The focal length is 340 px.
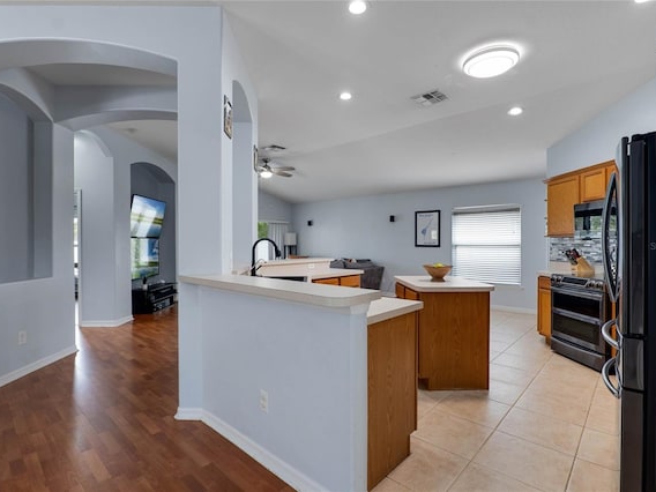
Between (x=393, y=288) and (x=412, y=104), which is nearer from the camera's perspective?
(x=412, y=104)

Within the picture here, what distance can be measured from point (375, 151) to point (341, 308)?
15.6 ft

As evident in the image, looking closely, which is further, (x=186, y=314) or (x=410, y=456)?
(x=186, y=314)

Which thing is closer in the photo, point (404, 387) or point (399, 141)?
point (404, 387)

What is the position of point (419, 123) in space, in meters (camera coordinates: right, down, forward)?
(1.19, -1.60, 4.44)

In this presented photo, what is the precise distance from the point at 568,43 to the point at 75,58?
12.2ft

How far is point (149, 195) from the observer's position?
21.8 ft

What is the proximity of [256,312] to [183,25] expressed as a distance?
200 centimetres

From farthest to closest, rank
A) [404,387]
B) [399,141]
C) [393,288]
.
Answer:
[393,288] > [399,141] > [404,387]

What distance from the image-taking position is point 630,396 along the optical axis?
4.46 feet

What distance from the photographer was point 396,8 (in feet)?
7.46

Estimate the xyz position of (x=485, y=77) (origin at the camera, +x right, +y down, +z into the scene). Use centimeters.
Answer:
(146, -155, 316)

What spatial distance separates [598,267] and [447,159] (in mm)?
2597

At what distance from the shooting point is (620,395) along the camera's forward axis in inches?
56.4

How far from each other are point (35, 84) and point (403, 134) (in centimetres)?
428

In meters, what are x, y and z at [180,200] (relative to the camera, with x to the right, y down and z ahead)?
(-0.99, -0.31, 2.26)

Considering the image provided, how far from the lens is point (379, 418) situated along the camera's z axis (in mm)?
1670

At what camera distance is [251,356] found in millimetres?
1897

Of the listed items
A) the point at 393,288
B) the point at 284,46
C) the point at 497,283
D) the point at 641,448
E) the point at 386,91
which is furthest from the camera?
the point at 393,288

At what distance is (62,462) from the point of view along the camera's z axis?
1.83 meters

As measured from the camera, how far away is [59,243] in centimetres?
352

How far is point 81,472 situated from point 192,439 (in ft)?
1.81

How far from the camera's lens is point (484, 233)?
6.70 meters
